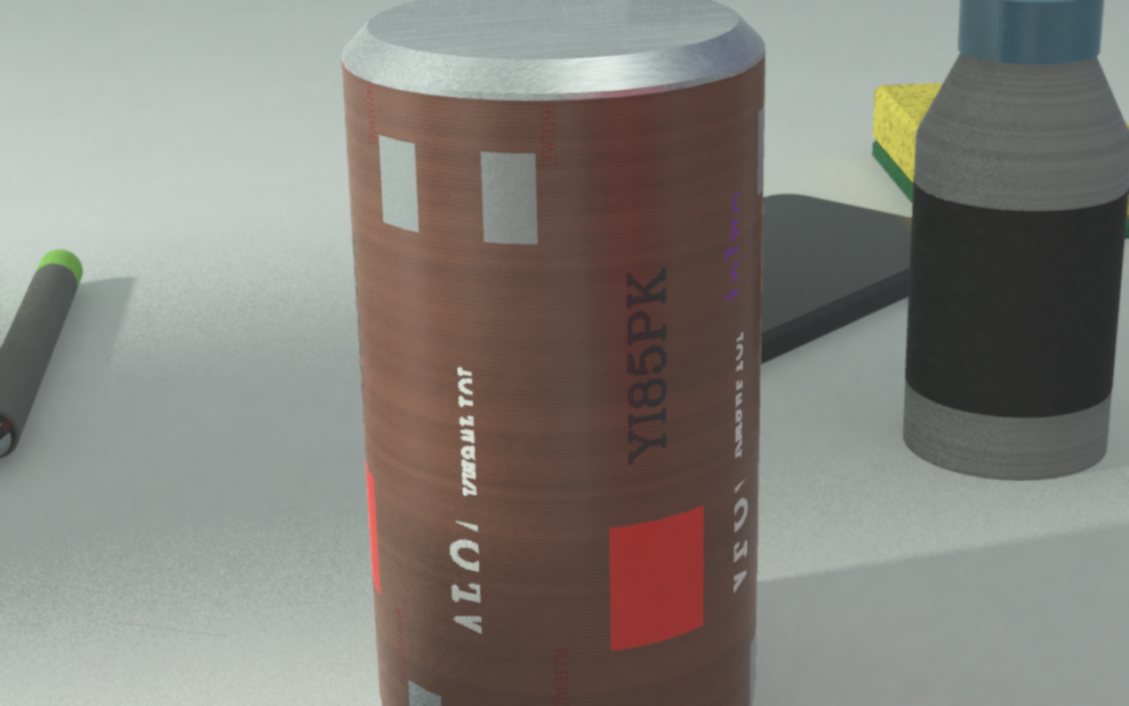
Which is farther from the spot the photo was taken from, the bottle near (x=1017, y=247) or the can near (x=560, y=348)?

The bottle.

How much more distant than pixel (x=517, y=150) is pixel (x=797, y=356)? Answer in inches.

9.0in.

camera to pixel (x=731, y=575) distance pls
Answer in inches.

12.7in.

